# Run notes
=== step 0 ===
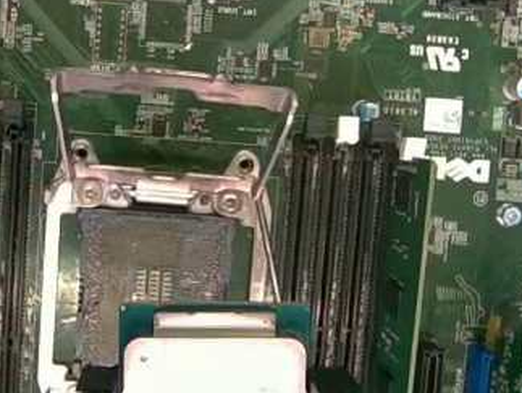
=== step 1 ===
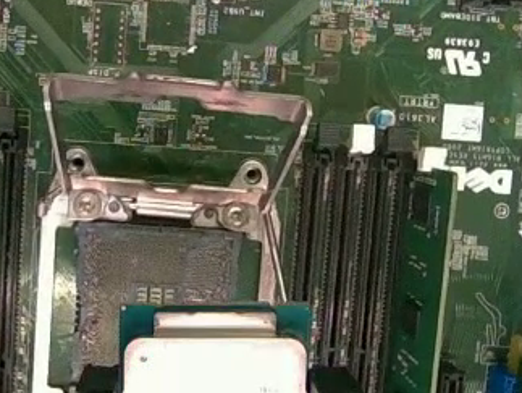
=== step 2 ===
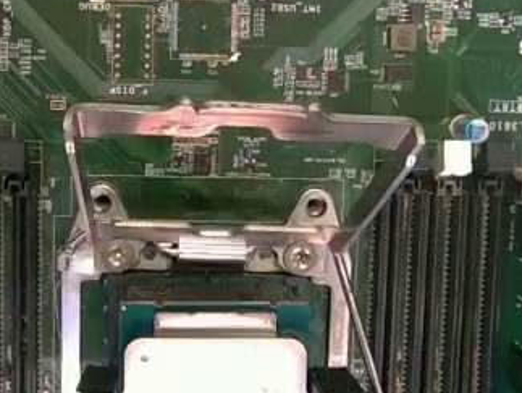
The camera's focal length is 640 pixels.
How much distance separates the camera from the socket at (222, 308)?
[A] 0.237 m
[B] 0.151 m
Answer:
[B]
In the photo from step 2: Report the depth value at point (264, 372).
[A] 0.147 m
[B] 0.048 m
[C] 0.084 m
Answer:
[A]
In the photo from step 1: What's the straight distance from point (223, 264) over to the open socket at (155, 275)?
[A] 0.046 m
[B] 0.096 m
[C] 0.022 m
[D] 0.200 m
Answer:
[C]
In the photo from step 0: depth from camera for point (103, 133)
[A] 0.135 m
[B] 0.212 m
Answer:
[B]
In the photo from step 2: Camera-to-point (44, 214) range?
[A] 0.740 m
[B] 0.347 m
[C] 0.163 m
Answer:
[C]
